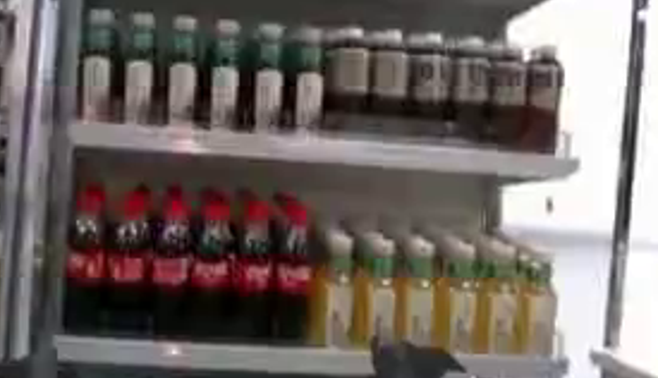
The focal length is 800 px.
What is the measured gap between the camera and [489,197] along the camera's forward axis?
71.33 inches

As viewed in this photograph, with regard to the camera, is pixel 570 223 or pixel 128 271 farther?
pixel 570 223

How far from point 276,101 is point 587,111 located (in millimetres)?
964

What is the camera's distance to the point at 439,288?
1.423 meters

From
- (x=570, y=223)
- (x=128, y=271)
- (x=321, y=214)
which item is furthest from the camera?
(x=570, y=223)

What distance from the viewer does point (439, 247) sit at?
1.463 m

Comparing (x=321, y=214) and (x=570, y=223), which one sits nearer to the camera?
(x=321, y=214)

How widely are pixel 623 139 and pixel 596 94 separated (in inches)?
27.14

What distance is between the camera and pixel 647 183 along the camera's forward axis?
220.8 cm

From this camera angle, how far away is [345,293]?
54.56 inches

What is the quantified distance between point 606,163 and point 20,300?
1466 mm

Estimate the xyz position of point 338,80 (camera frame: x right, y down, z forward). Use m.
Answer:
(0.010, -0.191, 1.418)

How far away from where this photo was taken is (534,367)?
1.445 metres

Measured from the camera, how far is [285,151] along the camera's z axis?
136.2 cm

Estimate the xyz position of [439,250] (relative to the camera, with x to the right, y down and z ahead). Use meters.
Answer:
(0.187, 0.109, 1.455)

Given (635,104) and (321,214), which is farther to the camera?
(321,214)

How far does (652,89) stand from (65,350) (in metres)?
1.642

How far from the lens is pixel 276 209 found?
1464 millimetres

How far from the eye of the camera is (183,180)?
5.263 ft

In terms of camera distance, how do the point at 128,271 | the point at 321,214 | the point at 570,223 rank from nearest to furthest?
1. the point at 128,271
2. the point at 321,214
3. the point at 570,223

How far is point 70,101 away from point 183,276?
35.0 centimetres

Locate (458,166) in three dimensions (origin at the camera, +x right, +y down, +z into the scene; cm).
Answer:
(21.6, -3.9, 143.4)

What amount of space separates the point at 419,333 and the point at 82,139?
2.193 ft
